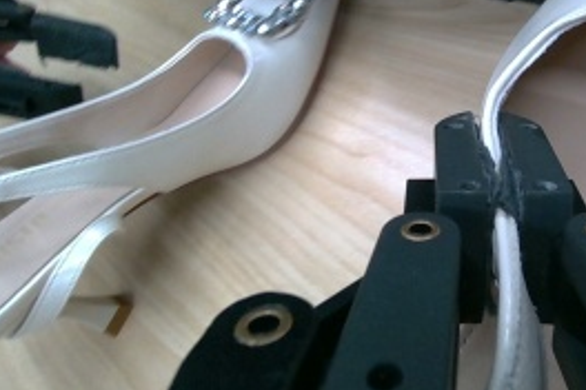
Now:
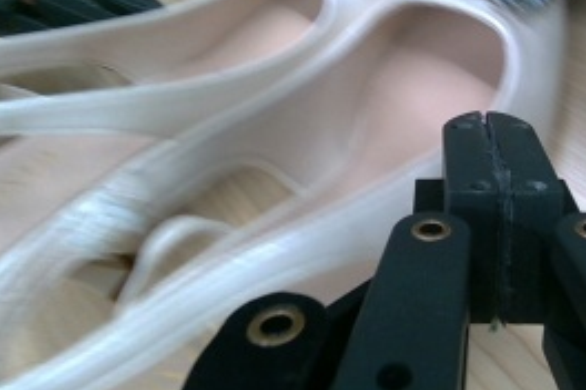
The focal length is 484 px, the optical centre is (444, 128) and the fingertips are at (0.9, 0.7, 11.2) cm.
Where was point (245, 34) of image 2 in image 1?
[194, 96]
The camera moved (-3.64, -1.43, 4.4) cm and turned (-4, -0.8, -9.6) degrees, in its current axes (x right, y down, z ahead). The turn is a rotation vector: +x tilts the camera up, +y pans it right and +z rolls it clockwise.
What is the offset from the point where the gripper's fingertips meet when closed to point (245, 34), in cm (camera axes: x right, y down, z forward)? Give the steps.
Match in image 1: (194, 96)
Lens distortion: small
Without the rotation = (194, 96) rotated by (4, 0.8, 9.6) degrees = (212, 21)
Shift in x = 212 − 245 = -33 px
Pixels from centre = 212 − 444 = -232 px
Depth = (focal length × move right − pixels from centre × move ahead) / shift = (484 × (-3.64) − (-232) × 4.4) / (-33) = (-1761.76 − (-1020.8)) / (-33) = -740.96 / (-33) = 22.5 cm
Right of the camera = (x − centre x) × depth / focal length = (245 − 444) × 22.5 / 484 = -9.3 cm
Down from the camera = (y − centre y) × depth / focal length = (34 − 128) × 22.5 / 484 = -4.4 cm
From the fingertips = (right, down, depth) − fingertips = (-9.3, -4.4, 22.5) − (0.9, 0.7, 11.2) = (-10.2, -5.1, 11.3) cm
Between the fingers? no
